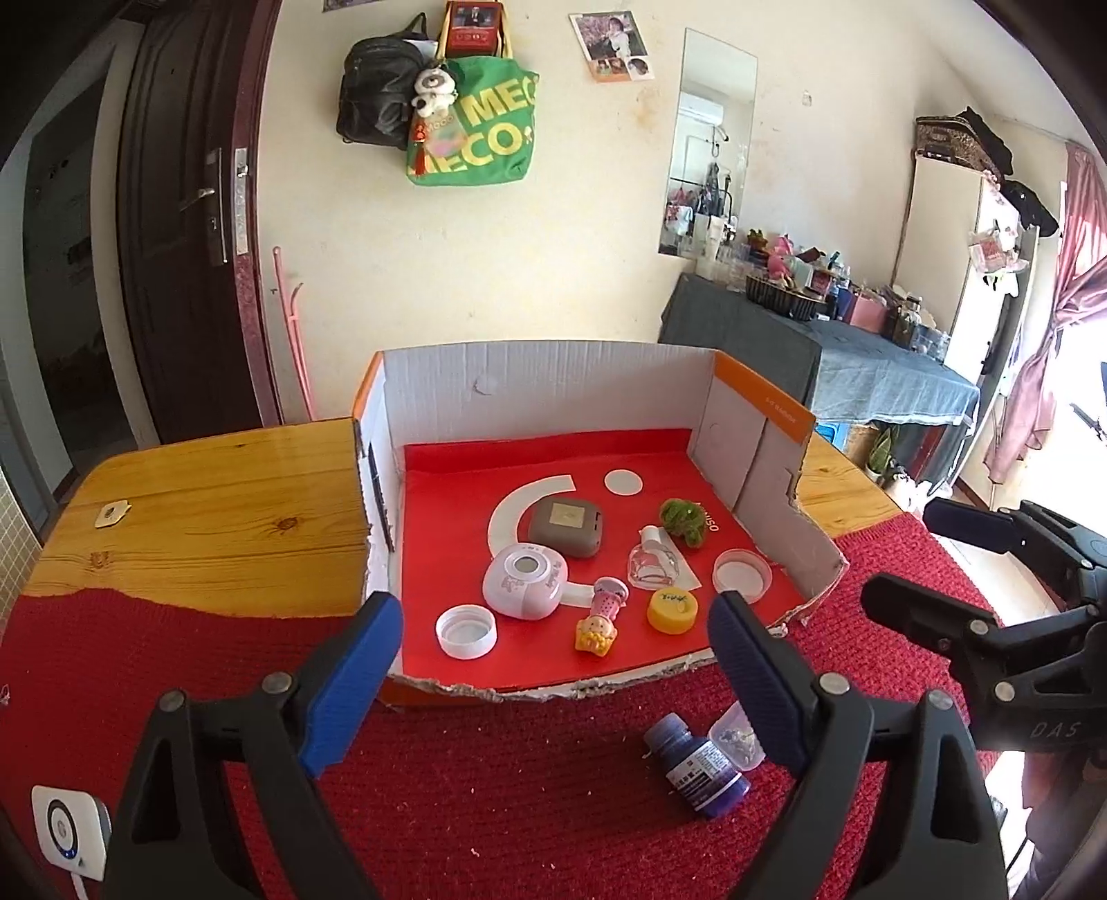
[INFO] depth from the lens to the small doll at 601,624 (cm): 19.7
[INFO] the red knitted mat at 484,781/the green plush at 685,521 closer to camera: red knitted mat
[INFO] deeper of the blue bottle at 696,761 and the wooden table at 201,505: wooden table
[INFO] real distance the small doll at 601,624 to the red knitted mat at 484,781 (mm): 94
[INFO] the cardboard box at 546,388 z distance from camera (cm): 30.5
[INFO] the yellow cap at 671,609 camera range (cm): 21.4
